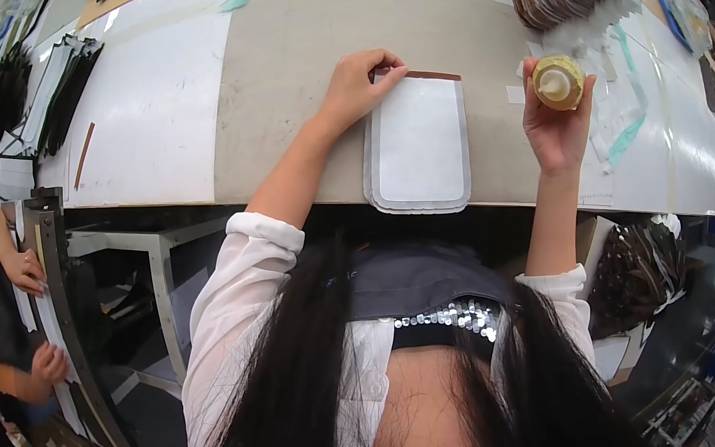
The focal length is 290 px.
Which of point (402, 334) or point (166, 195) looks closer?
point (402, 334)

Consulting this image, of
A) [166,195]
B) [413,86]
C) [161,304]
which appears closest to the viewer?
[413,86]

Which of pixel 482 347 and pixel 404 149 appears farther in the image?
pixel 404 149

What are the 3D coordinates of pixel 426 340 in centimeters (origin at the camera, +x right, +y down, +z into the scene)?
(6.0, 10.3, 23.6)

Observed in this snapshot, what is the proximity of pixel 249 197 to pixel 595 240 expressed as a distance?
63.8 centimetres

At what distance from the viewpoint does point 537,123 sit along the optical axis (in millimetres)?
282

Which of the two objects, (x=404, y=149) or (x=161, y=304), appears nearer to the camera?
(x=404, y=149)

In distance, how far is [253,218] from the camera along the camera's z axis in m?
0.334

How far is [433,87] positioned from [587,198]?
1.155 ft

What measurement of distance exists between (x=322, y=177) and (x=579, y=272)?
1.301ft

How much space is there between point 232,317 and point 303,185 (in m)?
0.180

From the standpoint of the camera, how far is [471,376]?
0.200m

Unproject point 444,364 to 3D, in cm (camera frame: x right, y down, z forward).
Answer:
(7.2, 11.9, 21.6)

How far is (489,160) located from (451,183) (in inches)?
3.59

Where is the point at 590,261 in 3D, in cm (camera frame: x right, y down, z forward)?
(47.5, 8.1, 44.7)

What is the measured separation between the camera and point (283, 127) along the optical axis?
0.386 metres

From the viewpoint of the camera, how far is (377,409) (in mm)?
161

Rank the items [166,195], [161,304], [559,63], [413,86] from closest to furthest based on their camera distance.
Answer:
[559,63] → [413,86] → [166,195] → [161,304]

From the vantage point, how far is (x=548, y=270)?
34.2 centimetres

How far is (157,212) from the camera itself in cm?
91.6

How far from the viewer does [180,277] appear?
573 mm

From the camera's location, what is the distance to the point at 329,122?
1.092ft

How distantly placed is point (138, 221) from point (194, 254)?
567mm
